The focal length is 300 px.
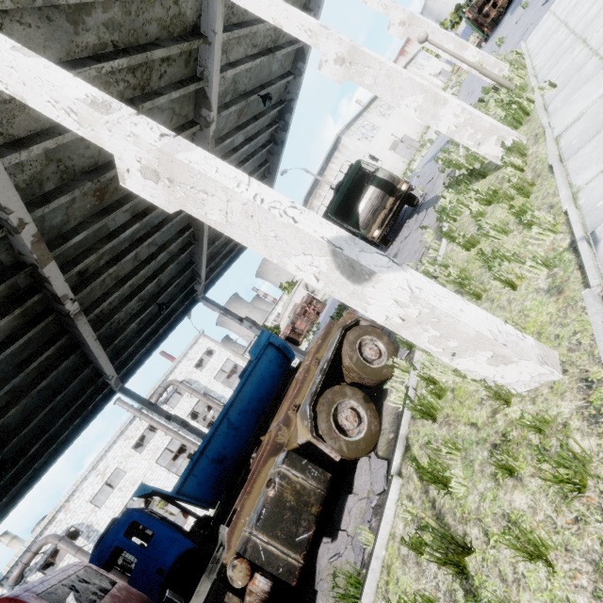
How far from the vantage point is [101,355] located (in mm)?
10477

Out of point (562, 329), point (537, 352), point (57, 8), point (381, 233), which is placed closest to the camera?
point (537, 352)

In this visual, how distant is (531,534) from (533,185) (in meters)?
5.22

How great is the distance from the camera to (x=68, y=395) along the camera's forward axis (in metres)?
11.0

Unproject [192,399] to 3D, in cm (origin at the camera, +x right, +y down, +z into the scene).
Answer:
(-1117, 1001, 3095)

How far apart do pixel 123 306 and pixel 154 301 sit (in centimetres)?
185

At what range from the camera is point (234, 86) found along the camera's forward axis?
10.4 metres

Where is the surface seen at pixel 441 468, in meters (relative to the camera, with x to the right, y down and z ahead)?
(1.66, 1.98, 3.58)

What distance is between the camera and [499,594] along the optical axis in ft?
6.88

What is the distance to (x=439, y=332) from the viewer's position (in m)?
2.99

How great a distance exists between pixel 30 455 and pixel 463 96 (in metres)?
31.2

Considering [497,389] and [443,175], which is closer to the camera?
[497,389]

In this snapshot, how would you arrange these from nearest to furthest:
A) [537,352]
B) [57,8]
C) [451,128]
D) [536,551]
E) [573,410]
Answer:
[536,551]
[573,410]
[537,352]
[57,8]
[451,128]

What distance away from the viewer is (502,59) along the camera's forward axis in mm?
14109

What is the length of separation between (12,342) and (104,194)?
4399 mm

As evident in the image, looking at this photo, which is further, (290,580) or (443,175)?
(443,175)

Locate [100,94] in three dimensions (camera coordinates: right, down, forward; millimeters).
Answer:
(-1990, -2046, 2982)

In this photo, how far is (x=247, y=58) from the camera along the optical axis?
9906 mm

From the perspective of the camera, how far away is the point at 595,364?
2.54m

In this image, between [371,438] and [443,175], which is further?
[443,175]

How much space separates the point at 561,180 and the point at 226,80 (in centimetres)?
988

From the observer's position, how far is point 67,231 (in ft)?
24.3

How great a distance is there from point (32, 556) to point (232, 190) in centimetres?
3208
